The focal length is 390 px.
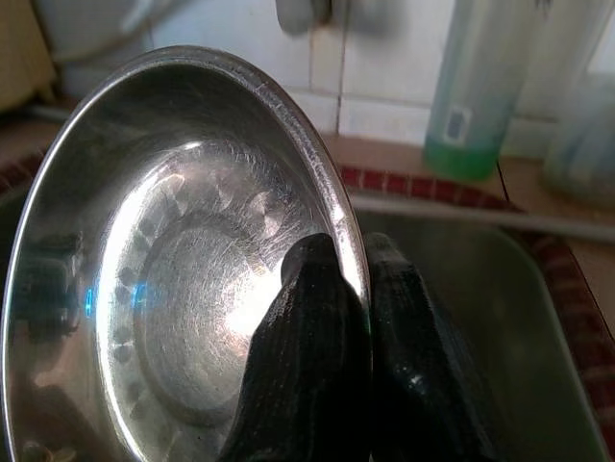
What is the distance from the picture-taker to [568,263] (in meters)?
0.246

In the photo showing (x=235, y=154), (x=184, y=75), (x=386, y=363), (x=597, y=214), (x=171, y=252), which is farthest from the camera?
(x=597, y=214)

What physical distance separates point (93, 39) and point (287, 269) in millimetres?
423

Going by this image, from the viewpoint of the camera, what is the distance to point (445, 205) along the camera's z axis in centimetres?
29.8

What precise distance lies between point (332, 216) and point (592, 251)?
25.7 centimetres

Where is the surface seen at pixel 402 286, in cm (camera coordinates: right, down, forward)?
(1.7, 1.1, 6.8)

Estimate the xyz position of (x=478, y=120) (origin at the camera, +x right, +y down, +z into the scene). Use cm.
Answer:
(13.0, -7.9, 29.3)

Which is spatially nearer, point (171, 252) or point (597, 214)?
point (171, 252)

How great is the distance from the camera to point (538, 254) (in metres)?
0.260

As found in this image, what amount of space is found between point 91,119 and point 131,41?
296 mm

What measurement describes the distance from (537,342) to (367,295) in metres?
0.220

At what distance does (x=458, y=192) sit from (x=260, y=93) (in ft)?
0.837

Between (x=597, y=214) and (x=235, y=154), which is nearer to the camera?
(x=235, y=154)

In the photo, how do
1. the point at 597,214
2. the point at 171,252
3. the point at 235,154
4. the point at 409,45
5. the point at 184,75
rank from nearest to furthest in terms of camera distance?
the point at 184,75, the point at 235,154, the point at 171,252, the point at 597,214, the point at 409,45

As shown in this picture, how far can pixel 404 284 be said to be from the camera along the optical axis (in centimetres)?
6.8

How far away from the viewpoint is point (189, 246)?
0.496ft

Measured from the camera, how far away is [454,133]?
305 mm

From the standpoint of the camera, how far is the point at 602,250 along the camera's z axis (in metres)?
0.256

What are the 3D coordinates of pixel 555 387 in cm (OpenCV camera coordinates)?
(13.7, 9.0, 21.0)

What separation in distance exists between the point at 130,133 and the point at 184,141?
2.2cm

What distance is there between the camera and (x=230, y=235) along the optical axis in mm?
139

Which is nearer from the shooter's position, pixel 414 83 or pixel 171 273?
pixel 171 273

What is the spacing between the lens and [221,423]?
13.4 cm
